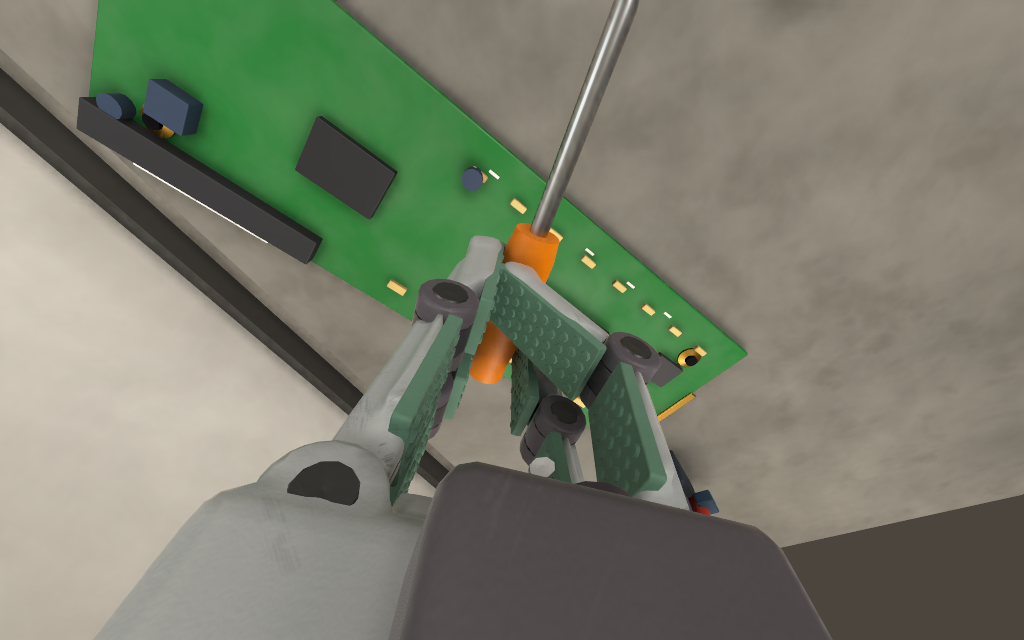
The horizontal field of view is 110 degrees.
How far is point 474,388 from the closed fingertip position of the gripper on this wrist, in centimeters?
24.0

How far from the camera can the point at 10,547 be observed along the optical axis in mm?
636

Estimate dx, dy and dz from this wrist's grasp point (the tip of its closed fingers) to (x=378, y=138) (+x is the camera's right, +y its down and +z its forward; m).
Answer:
(-0.085, -0.121, 0.100)

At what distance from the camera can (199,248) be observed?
44.34 inches

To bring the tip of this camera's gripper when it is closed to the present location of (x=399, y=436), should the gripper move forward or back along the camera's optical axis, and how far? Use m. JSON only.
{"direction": "back", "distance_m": 0.075}

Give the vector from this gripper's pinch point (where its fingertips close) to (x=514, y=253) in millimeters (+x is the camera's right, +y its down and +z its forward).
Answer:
(3, -26, -10)

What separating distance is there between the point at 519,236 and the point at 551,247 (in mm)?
12

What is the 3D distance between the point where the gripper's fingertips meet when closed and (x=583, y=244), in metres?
0.158

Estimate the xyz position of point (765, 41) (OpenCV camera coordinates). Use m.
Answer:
(0.147, -0.162, 0.210)

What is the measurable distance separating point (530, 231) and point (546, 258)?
11 mm

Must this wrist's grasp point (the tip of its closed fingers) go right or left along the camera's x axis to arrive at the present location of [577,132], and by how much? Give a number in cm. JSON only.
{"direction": "right", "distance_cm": 2.2}

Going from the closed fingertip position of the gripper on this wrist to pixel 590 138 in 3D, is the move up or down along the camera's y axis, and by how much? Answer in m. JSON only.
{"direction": "up", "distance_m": 0.123}

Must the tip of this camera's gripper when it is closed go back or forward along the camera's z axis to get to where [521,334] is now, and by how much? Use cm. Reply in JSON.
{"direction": "back", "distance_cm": 2.0}

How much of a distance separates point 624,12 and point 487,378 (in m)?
0.128

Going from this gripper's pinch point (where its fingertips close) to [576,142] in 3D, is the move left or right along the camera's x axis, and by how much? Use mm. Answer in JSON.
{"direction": "right", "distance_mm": 22}

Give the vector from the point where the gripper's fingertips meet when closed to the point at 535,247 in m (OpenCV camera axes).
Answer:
(0.010, -0.027, -0.013)

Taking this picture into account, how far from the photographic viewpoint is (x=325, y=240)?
275 millimetres

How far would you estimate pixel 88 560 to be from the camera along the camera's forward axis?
2.308 ft

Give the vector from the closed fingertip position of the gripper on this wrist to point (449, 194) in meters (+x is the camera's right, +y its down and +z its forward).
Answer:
(-0.042, -0.091, 0.118)

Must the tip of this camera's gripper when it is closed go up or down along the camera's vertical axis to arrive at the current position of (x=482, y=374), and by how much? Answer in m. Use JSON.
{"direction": "down", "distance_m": 0.021}
